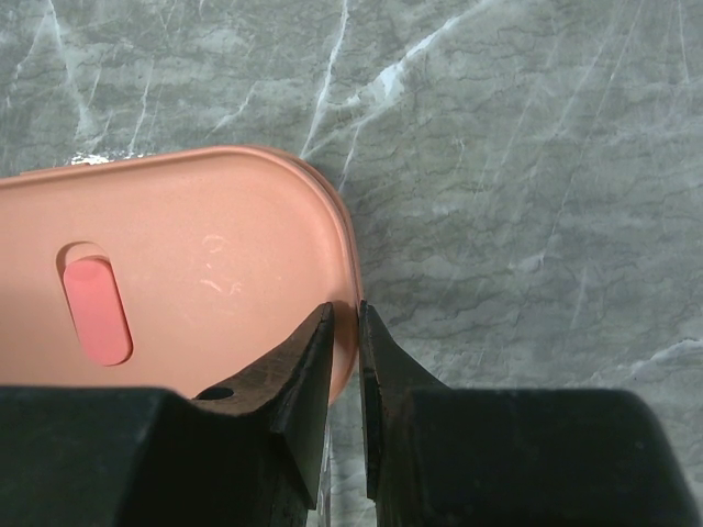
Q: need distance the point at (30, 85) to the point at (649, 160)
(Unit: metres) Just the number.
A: 0.284
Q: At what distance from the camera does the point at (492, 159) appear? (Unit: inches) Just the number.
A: 7.6
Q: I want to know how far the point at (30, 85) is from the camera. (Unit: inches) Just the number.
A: 7.7
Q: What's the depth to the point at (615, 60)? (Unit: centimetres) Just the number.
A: 18.6
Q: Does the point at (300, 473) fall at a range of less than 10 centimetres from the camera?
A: yes
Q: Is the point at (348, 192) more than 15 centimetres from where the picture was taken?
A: yes
